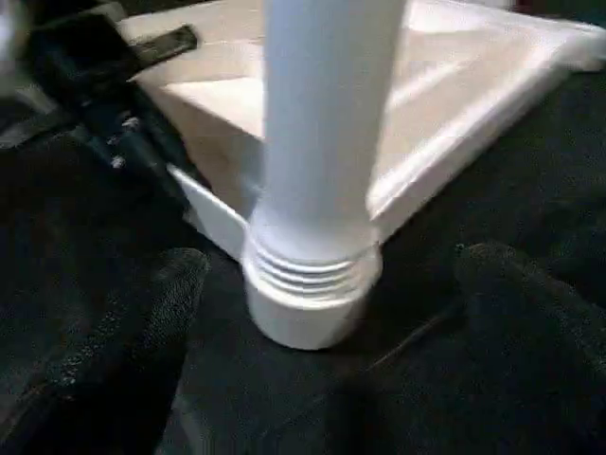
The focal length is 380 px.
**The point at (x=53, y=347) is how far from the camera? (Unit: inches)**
about 7.5 inches

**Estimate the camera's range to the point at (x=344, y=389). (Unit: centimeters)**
about 18.4 centimeters

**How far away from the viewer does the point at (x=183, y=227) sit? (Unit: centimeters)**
about 25.7 centimeters

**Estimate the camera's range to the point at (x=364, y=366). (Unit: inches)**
about 7.6 inches

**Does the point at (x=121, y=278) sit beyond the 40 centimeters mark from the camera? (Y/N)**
N

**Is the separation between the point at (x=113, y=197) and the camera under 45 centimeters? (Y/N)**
Y

